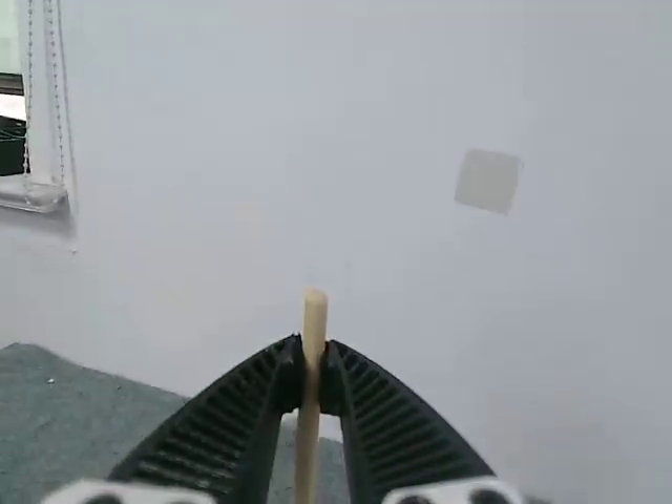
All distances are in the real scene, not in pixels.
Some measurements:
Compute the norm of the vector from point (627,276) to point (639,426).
16.2 centimetres
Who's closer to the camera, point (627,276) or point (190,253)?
point (627,276)
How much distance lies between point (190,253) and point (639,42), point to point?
54.2 centimetres
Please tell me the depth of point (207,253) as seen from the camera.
63.1 centimetres
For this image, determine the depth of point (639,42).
40.9 centimetres
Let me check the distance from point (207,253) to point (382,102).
30.0 centimetres
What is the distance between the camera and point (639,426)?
49.0 centimetres
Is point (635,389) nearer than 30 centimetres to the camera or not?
no
